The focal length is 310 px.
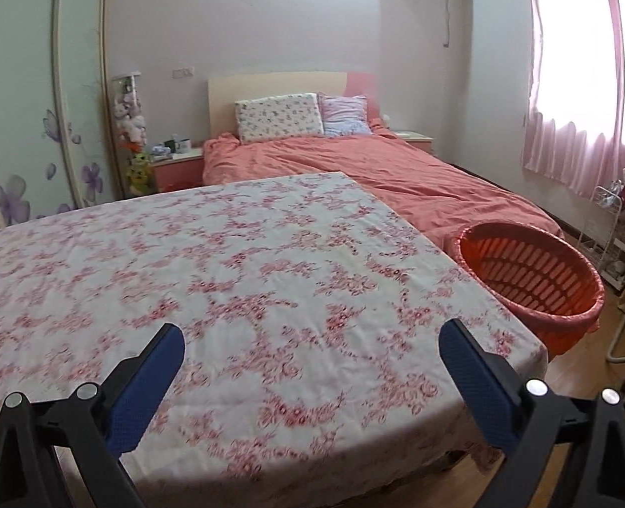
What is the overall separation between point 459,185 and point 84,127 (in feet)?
7.825

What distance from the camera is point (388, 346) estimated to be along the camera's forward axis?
10.43 inches

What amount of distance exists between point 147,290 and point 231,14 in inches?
102.21

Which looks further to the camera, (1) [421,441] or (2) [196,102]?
(2) [196,102]

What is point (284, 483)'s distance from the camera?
17.6 cm

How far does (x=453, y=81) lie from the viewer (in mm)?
2760

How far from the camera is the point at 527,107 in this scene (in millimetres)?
2018

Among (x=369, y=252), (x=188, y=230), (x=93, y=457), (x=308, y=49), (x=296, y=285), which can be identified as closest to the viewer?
(x=93, y=457)

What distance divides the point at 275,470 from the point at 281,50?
276.4 cm

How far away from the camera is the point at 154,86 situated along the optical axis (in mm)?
2023

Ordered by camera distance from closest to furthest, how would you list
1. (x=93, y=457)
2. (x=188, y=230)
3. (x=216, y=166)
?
1. (x=93, y=457)
2. (x=188, y=230)
3. (x=216, y=166)

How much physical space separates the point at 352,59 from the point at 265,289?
2768 millimetres

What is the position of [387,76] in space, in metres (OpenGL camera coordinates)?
(0.731, 1.706, -2.561)

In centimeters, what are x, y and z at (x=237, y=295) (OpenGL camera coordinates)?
(-8.1, -4.6, -32.8)

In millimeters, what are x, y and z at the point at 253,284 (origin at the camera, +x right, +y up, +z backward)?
(-67, -35, -345)

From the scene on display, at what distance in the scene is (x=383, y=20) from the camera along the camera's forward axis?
225.4cm

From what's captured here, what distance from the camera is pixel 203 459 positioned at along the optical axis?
0.558ft

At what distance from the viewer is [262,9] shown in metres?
1.954

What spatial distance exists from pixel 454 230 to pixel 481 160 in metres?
2.452

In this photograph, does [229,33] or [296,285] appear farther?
[229,33]

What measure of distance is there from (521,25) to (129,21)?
3.478 metres

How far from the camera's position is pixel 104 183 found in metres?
1.969

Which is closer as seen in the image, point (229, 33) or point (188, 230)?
point (188, 230)
